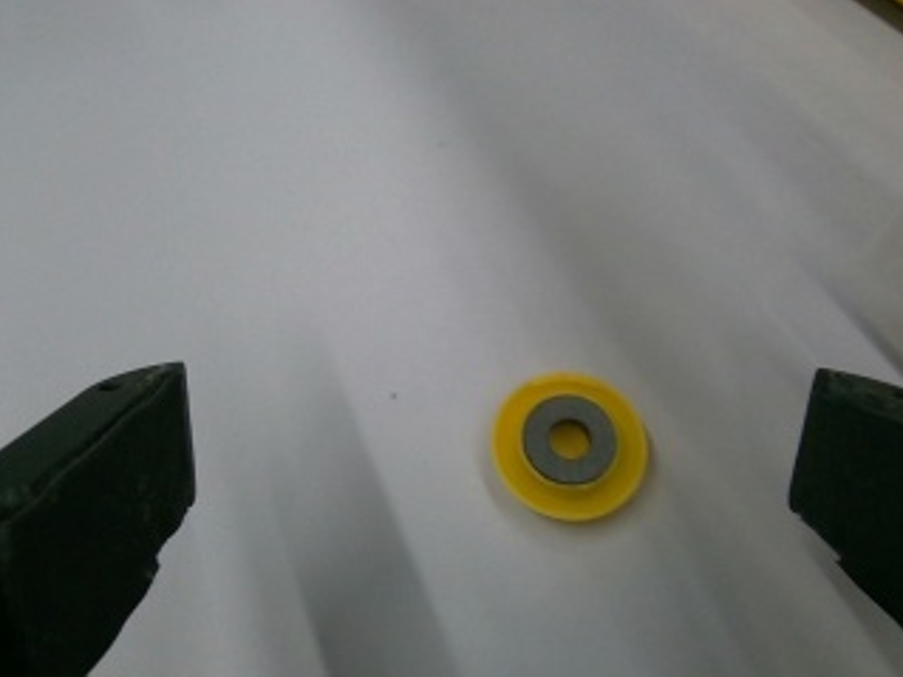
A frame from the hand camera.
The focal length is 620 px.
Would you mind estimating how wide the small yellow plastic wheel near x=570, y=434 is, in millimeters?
Around 29 mm across.
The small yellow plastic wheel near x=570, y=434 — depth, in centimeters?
The camera is 12.0 cm from the small yellow plastic wheel near x=570, y=434.
